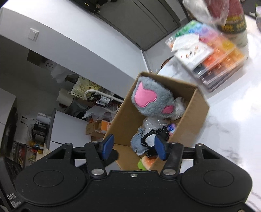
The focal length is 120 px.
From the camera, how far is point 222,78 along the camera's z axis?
21.1cm

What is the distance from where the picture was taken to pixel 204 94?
25.3 cm

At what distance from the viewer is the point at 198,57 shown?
22.0 cm

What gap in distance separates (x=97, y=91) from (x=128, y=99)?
0.844 meters

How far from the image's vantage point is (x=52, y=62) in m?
2.244

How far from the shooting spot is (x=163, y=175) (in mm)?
54

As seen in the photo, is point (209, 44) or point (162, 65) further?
point (162, 65)

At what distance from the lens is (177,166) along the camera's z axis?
0.061 metres

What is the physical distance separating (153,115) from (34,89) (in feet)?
7.972

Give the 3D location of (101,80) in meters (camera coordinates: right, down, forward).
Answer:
(-0.273, -0.232, 1.000)

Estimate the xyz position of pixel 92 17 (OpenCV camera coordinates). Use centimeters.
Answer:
(-49.2, -107.2, 108.3)

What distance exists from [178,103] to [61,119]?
174.1 cm

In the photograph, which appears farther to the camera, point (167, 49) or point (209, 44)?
point (167, 49)

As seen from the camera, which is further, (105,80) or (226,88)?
(105,80)

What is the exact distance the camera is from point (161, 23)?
4.586 ft

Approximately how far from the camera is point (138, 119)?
0.330 meters

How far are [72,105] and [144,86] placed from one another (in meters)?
1.806
